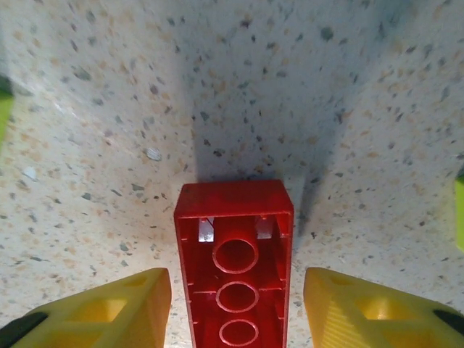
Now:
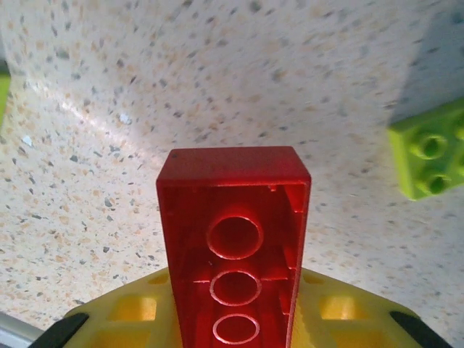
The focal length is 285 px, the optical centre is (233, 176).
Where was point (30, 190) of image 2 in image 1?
[30, 229]
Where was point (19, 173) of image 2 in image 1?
[18, 210]
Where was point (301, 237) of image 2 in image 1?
on the gripper
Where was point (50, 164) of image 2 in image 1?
[57, 201]
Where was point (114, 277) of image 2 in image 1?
hidden
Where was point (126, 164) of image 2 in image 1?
[150, 205]
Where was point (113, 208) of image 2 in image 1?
[129, 252]
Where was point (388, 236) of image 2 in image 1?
[436, 291]
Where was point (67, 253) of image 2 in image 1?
hidden
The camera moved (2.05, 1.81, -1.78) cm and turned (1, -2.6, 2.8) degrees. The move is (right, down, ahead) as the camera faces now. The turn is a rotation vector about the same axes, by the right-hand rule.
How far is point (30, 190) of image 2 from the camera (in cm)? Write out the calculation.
Match in image 1: (30, 229)
Lens distortion: small
Corrected for the turn = (30, 229) rotated by (-1, 2.6, -2.8) degrees = (51, 242)
Shift in y = 242 - 190 = 52 px
Pixels from centre = 242 - 176 = 66 px
Depth = (focal length × move down - pixels from centre × move ahead) / shift = (285 × 1.81 - 66 × (-1.78)) / 52 = (515.85 - (-117.48)) / 52 = 633.33 / 52 = 12.2 cm
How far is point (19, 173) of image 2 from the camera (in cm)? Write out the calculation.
Match in image 1: (18, 210)
Lens distortion: small
Corrected for the turn = (18, 210) rotated by (-1, 2.6, -2.8) degrees = (39, 224)
Shift in y = 224 - 173 = 51 px
Pixels from centre = 224 - 176 = 48 px
Depth = (focal length × move down - pixels from centre × move ahead) / shift = (285 × 1.81 - 48 × (-1.78)) / 51 = (515.85 - (-85.44)) / 51 = 601.29 / 51 = 11.8 cm
